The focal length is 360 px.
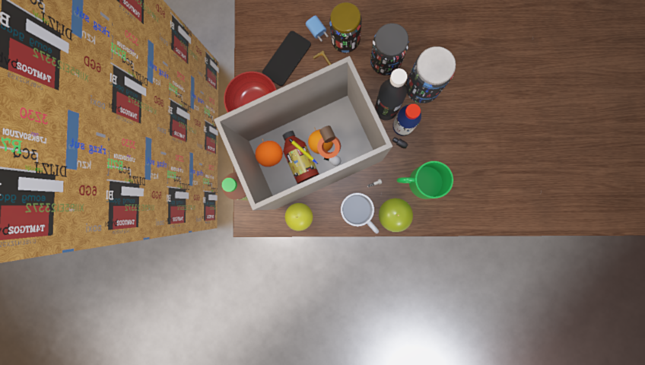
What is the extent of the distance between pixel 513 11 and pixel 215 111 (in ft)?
3.786

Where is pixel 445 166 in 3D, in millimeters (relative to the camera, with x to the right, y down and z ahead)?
(280, -36, 820)

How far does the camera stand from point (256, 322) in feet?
4.972

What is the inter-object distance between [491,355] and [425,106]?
1.111 m

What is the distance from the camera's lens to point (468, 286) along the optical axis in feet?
4.807

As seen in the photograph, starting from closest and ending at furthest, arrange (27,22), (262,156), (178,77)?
(27,22)
(262,156)
(178,77)

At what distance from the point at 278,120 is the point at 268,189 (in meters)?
0.175

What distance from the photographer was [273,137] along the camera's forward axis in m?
0.937

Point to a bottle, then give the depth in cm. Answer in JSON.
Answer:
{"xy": [298, 159], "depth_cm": 86.7}

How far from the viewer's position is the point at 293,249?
152.6 cm

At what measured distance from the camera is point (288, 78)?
0.948m

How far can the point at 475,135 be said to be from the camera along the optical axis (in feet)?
2.964

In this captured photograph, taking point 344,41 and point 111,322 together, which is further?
point 111,322

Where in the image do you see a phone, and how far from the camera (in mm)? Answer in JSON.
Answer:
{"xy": [287, 58], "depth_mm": 943}

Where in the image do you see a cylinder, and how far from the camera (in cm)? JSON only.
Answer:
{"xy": [327, 134], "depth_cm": 80.5}

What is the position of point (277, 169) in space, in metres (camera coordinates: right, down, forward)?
(-0.117, -0.032, 0.930)

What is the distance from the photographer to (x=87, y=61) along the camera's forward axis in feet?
2.588

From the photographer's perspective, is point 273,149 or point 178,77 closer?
point 273,149

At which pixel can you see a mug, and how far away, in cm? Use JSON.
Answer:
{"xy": [430, 180], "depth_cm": 90.0}

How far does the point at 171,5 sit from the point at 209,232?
3.428 ft

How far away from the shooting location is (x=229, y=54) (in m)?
1.605
